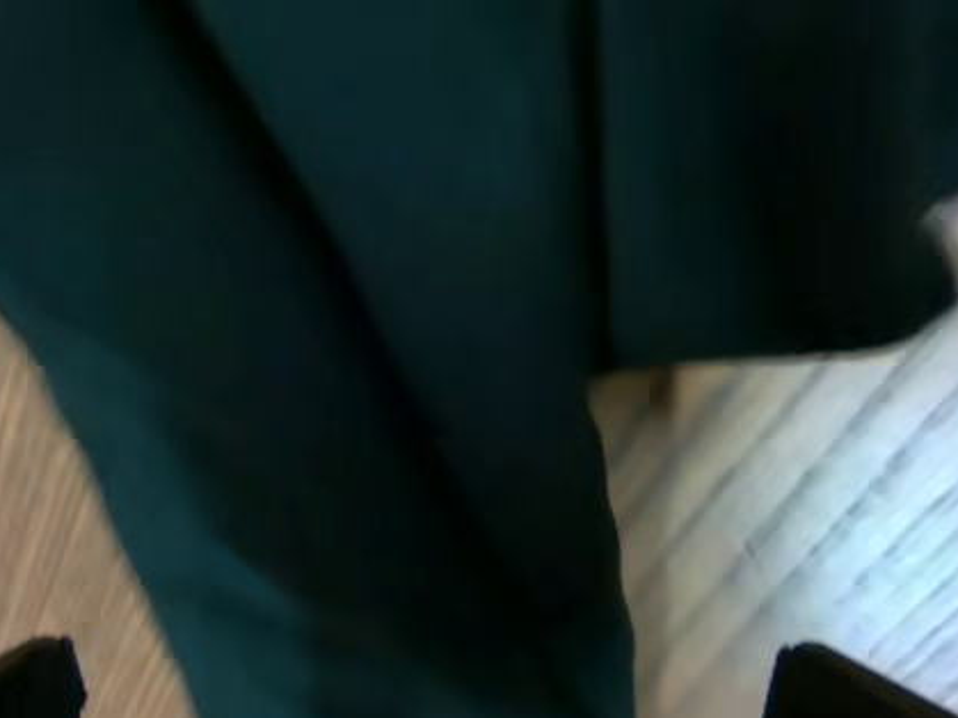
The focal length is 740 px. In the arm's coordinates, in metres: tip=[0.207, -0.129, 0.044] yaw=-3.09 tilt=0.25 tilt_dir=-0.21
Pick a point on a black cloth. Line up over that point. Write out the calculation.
Black cloth: at (330, 218)
Spot straight below the gripper: (487, 503)
Gap right in the picture ≈ -0.030 m
Gap up in the picture ≈ 0.051 m
Picture right, in the arm's axes = (cos(yaw), sin(yaw)) = (cos(-3.09), sin(-3.09)) = (-0.999, -0.052)
Picture up, in the arm's axes = (-sin(yaw), cos(yaw)) = (0.052, -0.999)
Move = gap right × picture right + gap up × picture up = -0.030 × (-0.999, -0.052) + 0.051 × (0.052, -0.999) = (0.033, -0.049) m
New position = tip + move = (0.207, -0.129) + (0.033, -0.049) = (0.240, -0.178) m
Length of the move = √(0.033² + (-0.049)²) = 0.059 m
Lined up before moving (within 0.02 m)? 0.059 ≥ 0.02, so no
